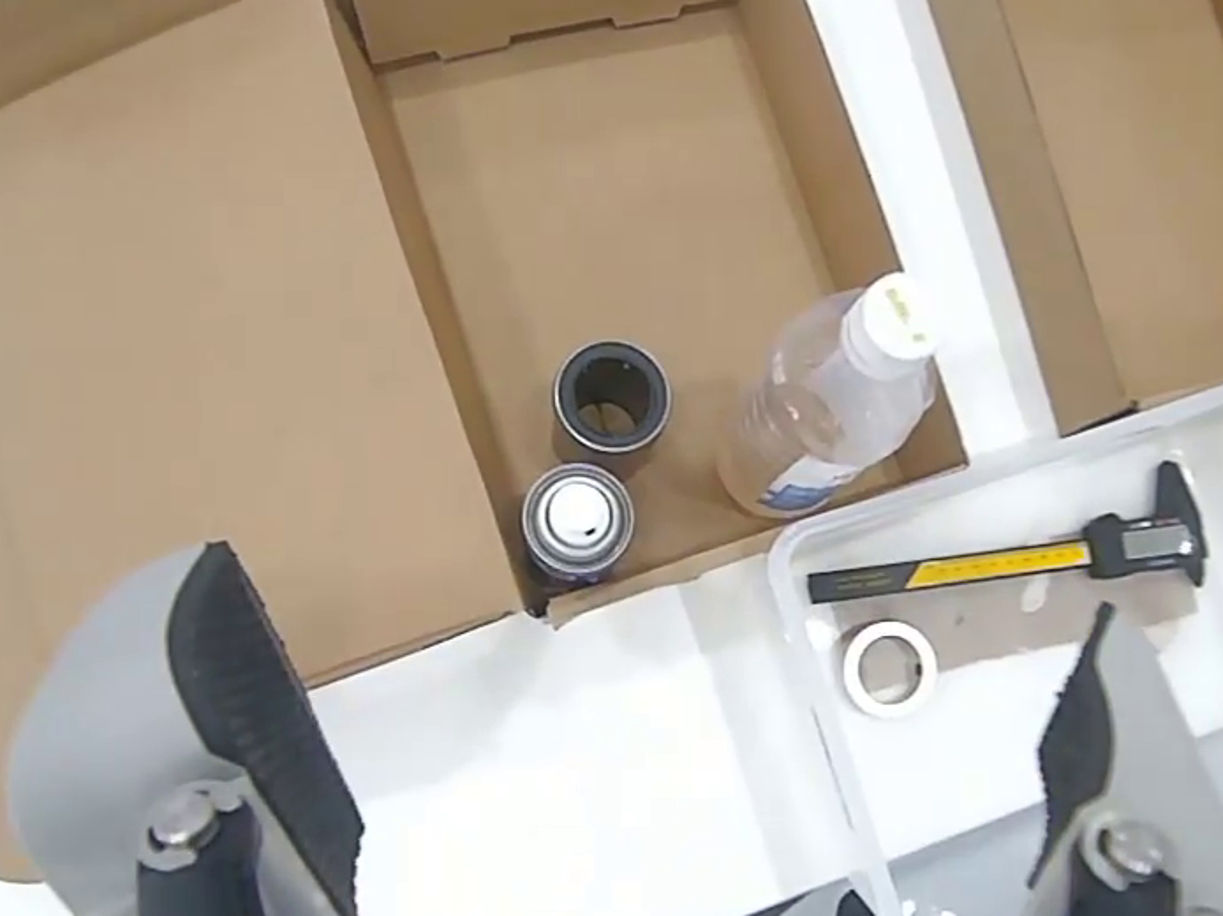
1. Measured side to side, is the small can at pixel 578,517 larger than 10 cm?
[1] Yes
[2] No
[2]
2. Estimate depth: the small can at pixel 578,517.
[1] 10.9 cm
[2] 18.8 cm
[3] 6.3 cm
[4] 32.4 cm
[4]
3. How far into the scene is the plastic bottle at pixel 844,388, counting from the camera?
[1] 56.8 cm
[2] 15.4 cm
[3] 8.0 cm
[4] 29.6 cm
[4]
